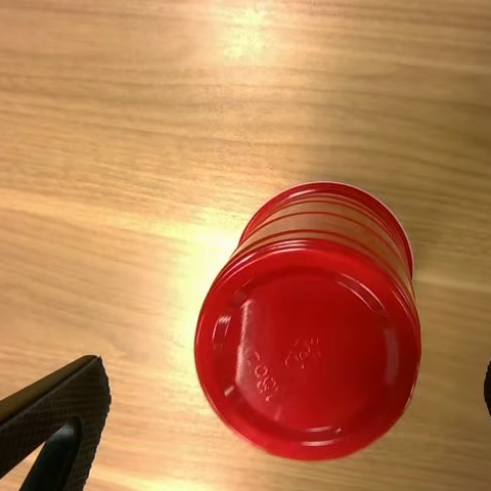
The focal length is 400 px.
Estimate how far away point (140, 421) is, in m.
0.244
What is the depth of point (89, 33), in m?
0.210
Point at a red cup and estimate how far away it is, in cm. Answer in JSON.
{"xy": [308, 345], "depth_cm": 10.5}
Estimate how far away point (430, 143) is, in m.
0.200
